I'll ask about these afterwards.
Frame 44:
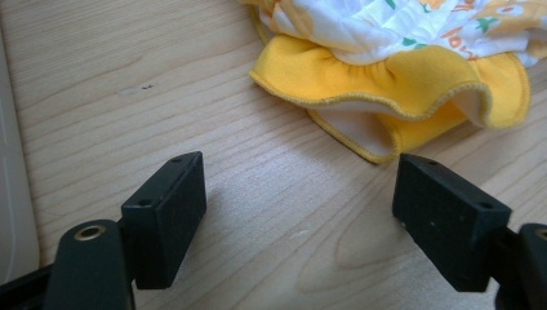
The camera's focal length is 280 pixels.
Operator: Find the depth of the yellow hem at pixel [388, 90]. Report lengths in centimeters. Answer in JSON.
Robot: {"value_cm": 10.8}
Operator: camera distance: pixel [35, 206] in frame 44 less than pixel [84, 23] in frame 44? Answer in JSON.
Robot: {"value": true}
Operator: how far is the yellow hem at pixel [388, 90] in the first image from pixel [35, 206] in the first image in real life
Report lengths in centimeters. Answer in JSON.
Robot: {"value_cm": 14.1}
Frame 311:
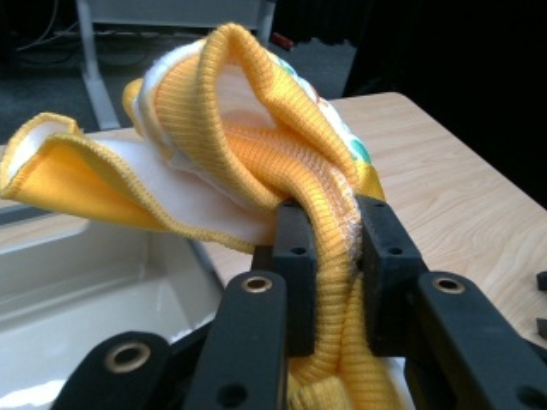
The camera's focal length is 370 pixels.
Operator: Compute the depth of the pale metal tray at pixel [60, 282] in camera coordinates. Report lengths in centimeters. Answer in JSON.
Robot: {"value_cm": 29.3}
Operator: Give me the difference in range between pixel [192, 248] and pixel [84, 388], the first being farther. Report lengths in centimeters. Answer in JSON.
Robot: {"value_cm": 19.9}
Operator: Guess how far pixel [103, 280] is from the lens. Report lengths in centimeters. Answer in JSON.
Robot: {"value_cm": 30.7}
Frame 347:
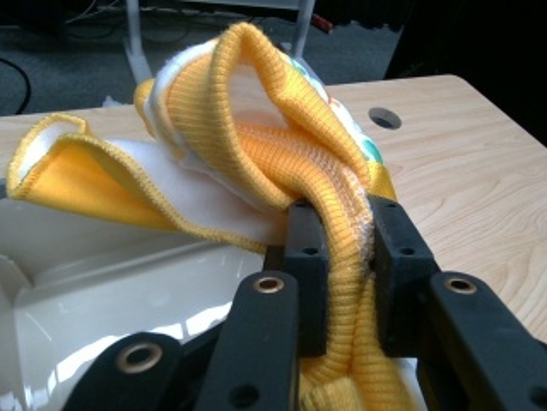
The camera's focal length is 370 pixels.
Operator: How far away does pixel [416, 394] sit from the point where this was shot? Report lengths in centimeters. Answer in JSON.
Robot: {"value_cm": 7.2}
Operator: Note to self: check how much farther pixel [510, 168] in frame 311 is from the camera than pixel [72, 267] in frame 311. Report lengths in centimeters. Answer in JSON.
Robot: {"value_cm": 67.3}
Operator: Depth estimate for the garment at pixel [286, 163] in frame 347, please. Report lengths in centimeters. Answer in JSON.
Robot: {"value_cm": 10.0}
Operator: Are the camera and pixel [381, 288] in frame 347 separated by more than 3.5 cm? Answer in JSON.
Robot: {"value": true}
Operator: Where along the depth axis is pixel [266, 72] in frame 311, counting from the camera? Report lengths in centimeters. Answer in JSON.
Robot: {"value_cm": 9.1}
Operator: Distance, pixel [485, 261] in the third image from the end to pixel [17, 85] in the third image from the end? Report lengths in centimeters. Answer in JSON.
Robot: {"value_cm": 19.1}
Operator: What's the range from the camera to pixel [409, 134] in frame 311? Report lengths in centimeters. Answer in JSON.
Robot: {"value_cm": 57.6}
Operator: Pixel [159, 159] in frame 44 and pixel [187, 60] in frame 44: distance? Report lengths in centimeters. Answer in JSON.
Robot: {"value_cm": 5.6}
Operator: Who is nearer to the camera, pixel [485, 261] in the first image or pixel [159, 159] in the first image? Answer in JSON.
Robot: {"value": "pixel [485, 261] in the first image"}
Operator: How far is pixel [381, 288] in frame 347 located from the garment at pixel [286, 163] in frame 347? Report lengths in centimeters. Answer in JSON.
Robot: {"value_cm": 4.1}
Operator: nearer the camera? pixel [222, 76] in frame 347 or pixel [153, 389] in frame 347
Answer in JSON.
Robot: {"value": "pixel [153, 389] in frame 347"}
